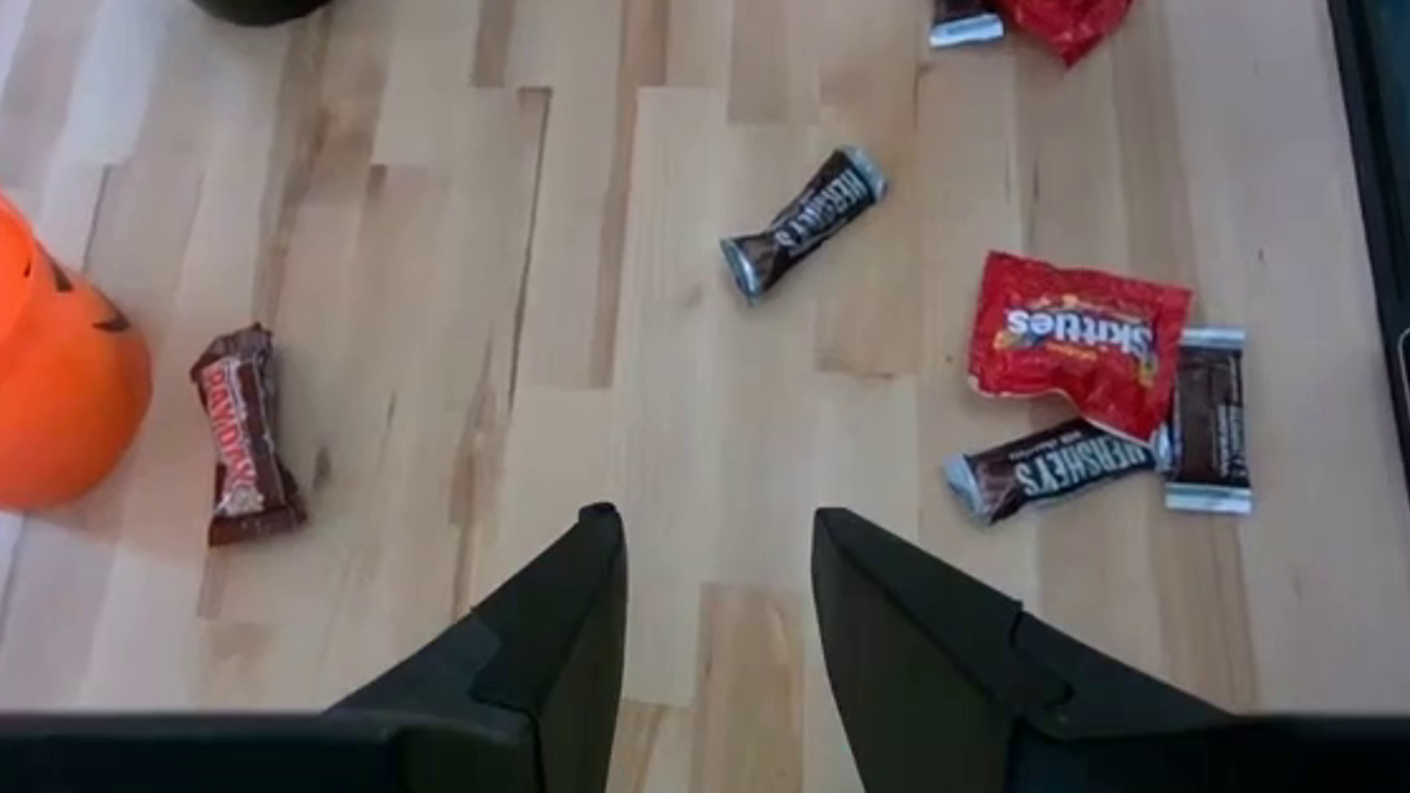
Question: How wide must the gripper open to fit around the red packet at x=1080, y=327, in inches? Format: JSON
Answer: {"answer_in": 3.1}

